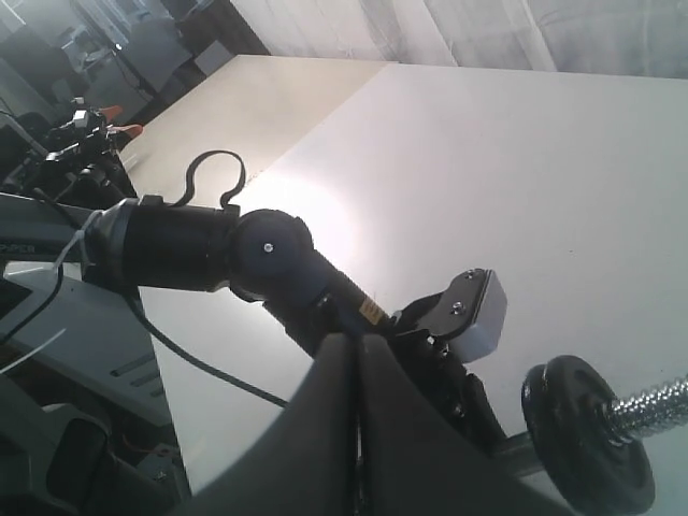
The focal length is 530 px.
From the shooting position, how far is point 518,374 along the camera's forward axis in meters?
0.495

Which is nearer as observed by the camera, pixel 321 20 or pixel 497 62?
pixel 497 62

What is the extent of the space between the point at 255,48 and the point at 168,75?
1461 mm

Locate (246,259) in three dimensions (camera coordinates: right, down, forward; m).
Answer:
(-0.073, 0.019, 0.403)

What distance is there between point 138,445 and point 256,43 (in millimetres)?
2017

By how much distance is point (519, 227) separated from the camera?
25.23 inches

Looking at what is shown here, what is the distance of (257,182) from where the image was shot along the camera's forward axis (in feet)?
3.828

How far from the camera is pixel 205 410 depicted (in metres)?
0.690

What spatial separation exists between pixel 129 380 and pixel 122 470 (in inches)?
76.93

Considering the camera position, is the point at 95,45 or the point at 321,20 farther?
the point at 95,45

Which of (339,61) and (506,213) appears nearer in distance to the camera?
(506,213)

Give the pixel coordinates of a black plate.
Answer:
(586, 435)

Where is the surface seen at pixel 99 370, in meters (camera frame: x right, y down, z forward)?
(-1.034, 0.579, 2.270)

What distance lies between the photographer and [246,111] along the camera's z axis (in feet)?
5.371

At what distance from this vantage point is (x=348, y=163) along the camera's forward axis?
100.6 centimetres

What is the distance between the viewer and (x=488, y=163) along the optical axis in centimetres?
77.2

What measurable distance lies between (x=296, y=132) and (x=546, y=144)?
686 mm

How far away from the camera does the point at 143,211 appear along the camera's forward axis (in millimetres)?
425
